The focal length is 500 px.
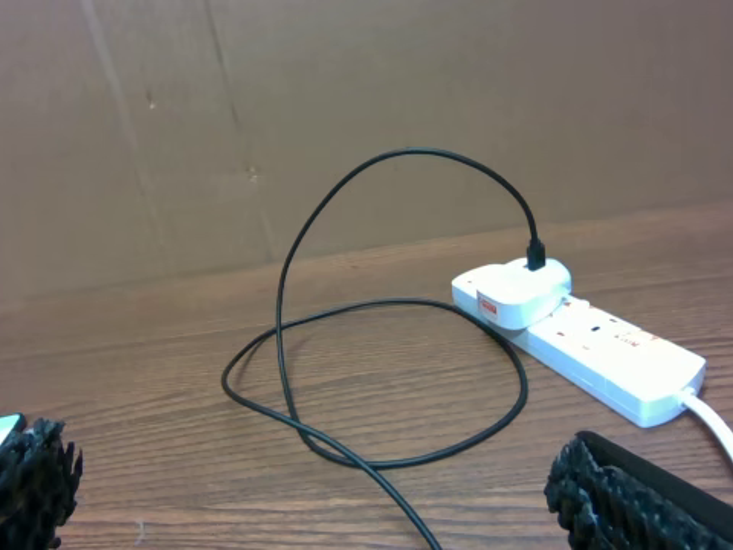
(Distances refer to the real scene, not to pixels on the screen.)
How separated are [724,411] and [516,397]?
0.122m

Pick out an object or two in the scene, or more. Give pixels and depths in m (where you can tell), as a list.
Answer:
- cable (393, 462)
- socket (599, 344): 0.363 m
- brown cardboard wall (298, 124): 0.585 m

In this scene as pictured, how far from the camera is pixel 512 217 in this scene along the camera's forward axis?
2.051 ft

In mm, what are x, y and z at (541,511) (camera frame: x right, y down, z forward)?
(96, 131, 283)

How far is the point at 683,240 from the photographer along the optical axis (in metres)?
0.530

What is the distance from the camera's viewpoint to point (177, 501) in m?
0.323

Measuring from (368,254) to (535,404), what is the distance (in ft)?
1.043

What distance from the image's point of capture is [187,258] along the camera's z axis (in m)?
0.661

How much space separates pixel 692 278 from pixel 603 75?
0.789 ft

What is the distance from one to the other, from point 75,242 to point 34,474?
68.1 cm

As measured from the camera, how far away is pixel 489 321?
1.429 feet

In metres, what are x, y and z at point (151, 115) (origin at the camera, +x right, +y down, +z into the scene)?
(-0.263, -0.195, 0.584)

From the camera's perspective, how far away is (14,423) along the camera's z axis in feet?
1.340

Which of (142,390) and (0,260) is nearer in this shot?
(142,390)

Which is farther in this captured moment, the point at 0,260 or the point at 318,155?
the point at 0,260

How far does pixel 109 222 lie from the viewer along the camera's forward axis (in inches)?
25.29

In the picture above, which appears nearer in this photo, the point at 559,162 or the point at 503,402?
the point at 503,402

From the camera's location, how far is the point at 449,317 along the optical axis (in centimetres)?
47.2
